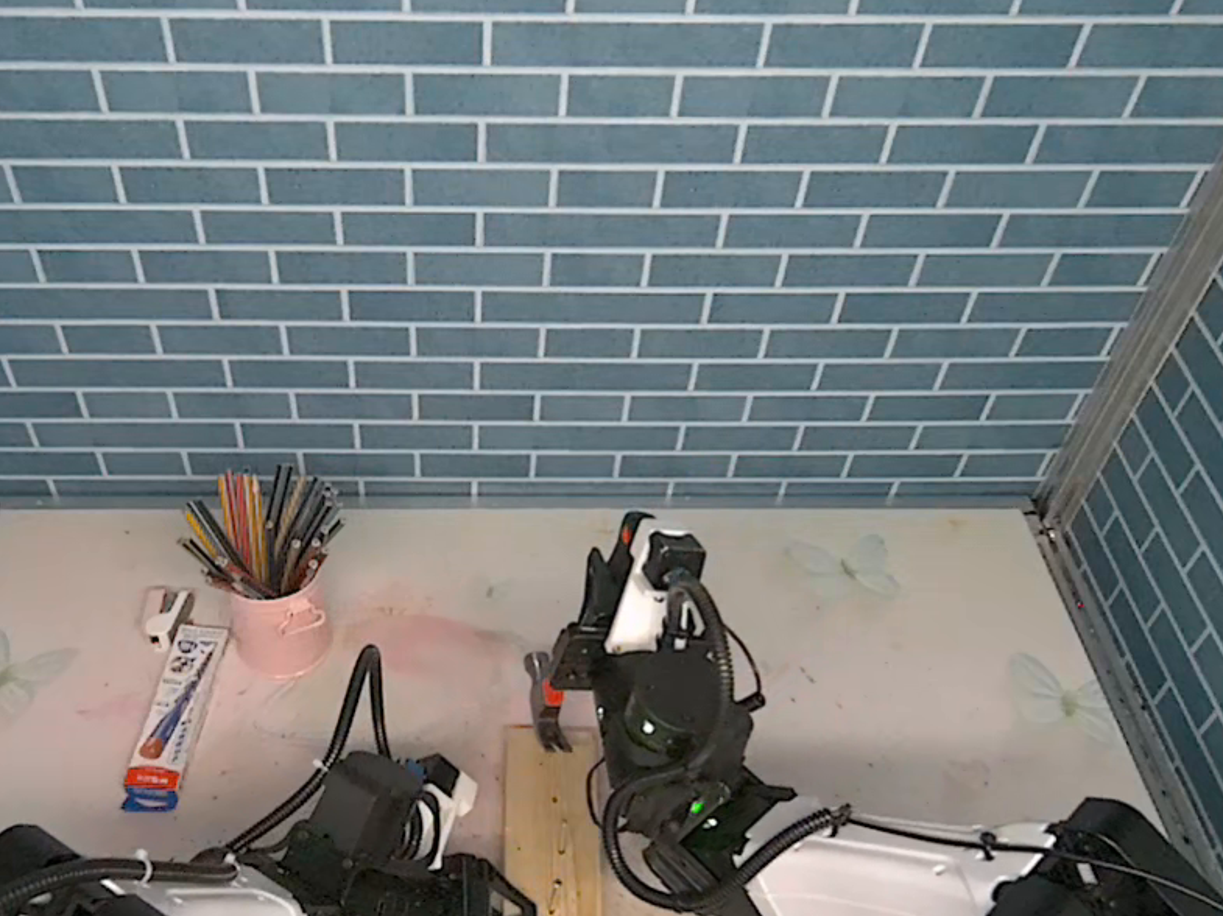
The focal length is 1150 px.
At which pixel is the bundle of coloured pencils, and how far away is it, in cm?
(251, 536), 104.4 cm
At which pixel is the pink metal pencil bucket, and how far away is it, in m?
(278, 637), 1.032 m
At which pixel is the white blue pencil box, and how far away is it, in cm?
(158, 765), 100.9 cm
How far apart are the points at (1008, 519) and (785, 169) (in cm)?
49.6
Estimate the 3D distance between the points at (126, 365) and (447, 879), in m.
0.620
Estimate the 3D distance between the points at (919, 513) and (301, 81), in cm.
77.8
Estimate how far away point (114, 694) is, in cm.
107.7
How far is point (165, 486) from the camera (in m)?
1.257
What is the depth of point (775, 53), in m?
0.903
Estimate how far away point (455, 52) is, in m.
0.900
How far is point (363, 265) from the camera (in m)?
1.047
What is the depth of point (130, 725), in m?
1.054
